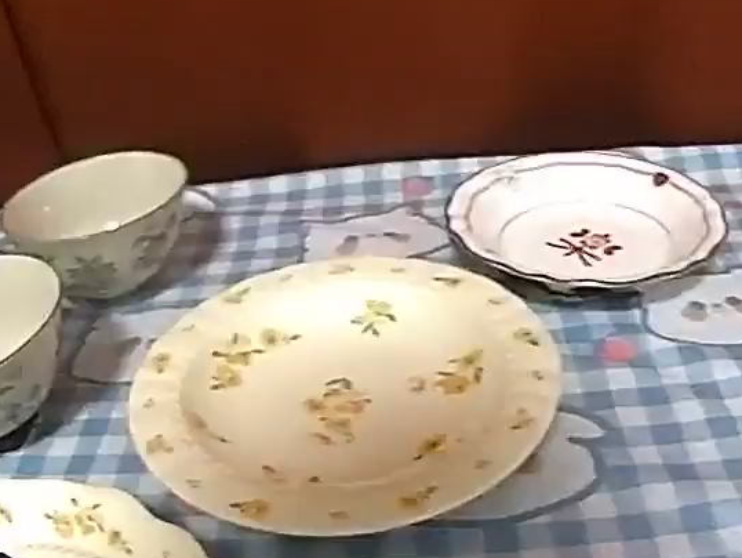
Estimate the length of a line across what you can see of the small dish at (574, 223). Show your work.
Physical size ≈ 17.4 cm
Opposite edges: (448, 222), (724, 222)
Size in the image = 724 − 448 = 276 px
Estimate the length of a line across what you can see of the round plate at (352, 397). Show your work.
Physical size ≈ 20.1 cm
Opposite edges: (130, 397), (556, 397)
Size in the image = 556 − 130 = 426 px
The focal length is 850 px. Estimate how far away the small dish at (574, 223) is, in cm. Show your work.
Depth = focal length × physical size ÷ size in the image = 850 × 17.4 ÷ 276 = 53.6 cm
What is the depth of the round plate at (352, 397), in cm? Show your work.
Depth = focal length × physical size ÷ size in the image = 850 × 20.1 ÷ 426 = 40.1 cm
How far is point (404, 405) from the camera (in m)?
0.421
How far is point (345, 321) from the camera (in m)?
0.468
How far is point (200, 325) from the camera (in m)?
0.445
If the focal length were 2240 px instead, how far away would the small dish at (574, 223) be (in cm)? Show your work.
Depth = focal length × physical size ÷ size in the image = 2240 × 17.4 ÷ 276 = 141.2 cm
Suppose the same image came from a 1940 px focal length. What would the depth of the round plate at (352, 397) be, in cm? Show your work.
Depth = focal length × physical size ÷ size in the image = 1940 × 20.1 ÷ 426 = 91.5 cm
